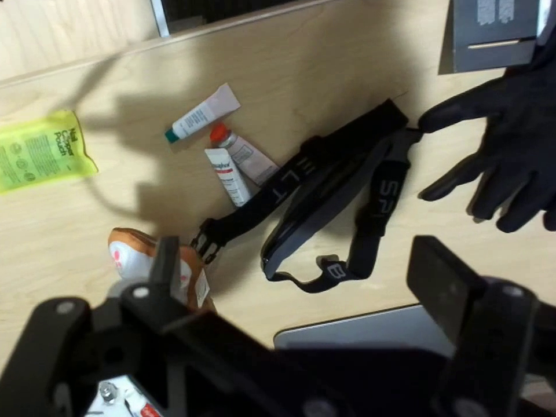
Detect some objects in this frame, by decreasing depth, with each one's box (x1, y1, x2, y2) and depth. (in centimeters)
- gray laptop: [274, 304, 454, 357], 52.2 cm
- black belt: [192, 100, 422, 293], 39.8 cm
- small tube: [210, 122, 279, 187], 38.9 cm
- small tube: [205, 148, 251, 207], 38.0 cm
- small tube: [164, 83, 240, 144], 36.3 cm
- dark gray cardboard box: [440, 0, 539, 74], 33.4 cm

